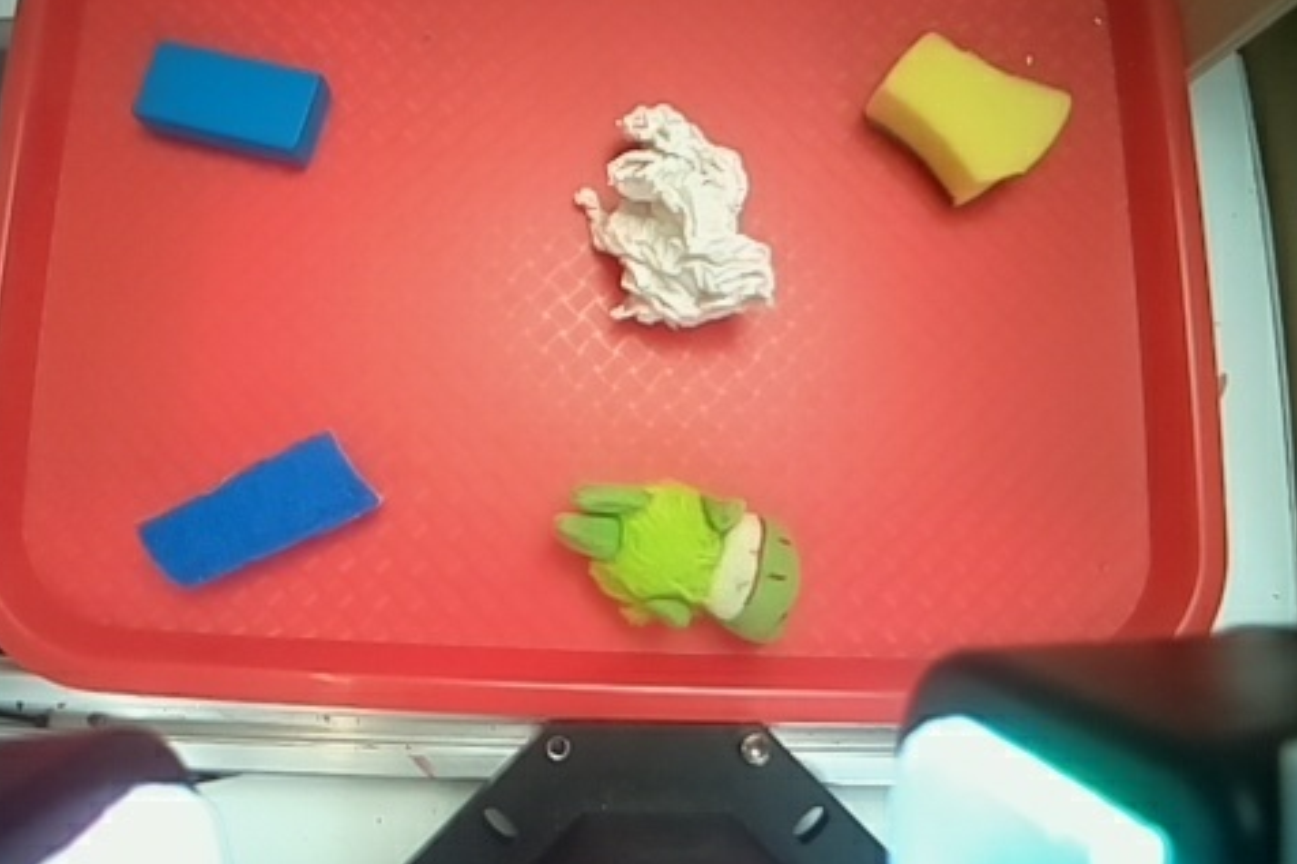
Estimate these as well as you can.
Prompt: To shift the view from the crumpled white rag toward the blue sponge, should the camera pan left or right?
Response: left

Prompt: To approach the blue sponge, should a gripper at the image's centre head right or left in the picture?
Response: left

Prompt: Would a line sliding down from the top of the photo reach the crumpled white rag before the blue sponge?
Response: yes

